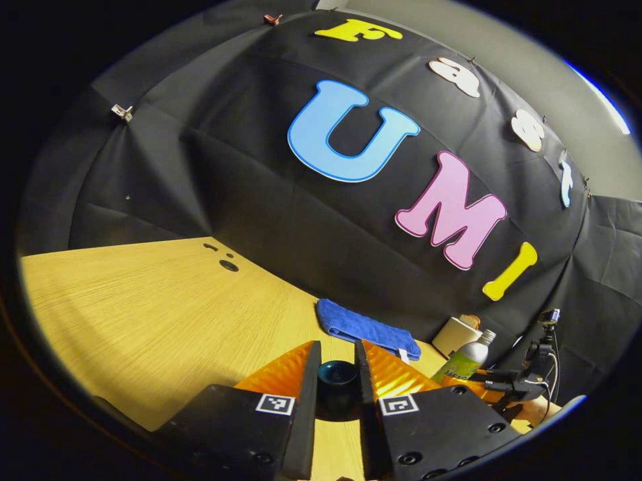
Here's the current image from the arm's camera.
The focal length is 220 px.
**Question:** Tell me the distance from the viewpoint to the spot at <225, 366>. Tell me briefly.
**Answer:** The depth is 0.193 m.

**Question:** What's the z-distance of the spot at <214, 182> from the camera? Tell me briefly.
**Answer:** About 0.574 m from the camera.

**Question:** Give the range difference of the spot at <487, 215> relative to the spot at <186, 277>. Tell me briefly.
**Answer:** 0.247 m more distance.

